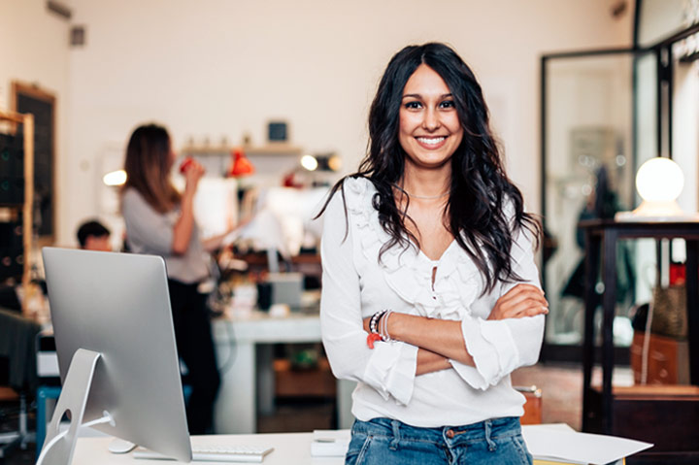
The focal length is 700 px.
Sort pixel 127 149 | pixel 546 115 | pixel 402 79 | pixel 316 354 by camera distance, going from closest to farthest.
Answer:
pixel 402 79, pixel 127 149, pixel 316 354, pixel 546 115

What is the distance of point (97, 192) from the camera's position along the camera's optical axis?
23.0ft

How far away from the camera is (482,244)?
1487 millimetres

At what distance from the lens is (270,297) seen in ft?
12.4

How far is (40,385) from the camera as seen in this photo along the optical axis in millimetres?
2889

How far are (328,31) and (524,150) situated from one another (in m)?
2.25

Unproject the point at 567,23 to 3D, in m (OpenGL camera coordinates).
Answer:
(2.07, 1.98, -6.68)

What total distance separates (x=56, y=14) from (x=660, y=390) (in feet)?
20.4

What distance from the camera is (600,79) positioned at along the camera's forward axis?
19.7 ft

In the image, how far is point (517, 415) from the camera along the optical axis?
1.40 m

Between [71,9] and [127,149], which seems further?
[71,9]

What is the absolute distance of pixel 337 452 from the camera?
1563 millimetres

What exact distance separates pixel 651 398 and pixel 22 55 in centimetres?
560

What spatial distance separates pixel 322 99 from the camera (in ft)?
22.9

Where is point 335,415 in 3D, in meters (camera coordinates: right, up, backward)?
(-0.07, -0.92, -3.55)

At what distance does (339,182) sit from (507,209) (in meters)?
0.38

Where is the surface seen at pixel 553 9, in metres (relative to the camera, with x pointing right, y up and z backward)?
(1.94, 2.12, -6.69)

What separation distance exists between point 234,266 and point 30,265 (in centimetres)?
197

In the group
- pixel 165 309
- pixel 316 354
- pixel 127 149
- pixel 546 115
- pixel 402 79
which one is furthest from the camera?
pixel 546 115

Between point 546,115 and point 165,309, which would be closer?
point 165,309

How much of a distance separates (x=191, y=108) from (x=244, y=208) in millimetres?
1299

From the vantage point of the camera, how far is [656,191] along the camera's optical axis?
3.08 meters
